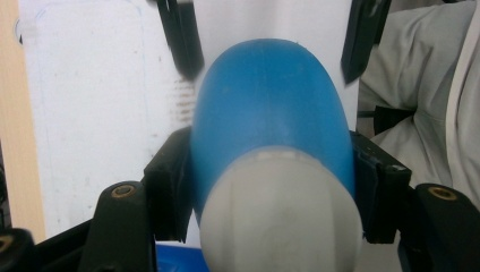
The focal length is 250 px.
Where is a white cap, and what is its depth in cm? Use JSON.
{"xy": [281, 224], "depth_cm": 6.0}
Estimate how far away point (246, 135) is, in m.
0.07
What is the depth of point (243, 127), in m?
0.08
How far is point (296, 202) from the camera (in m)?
0.06
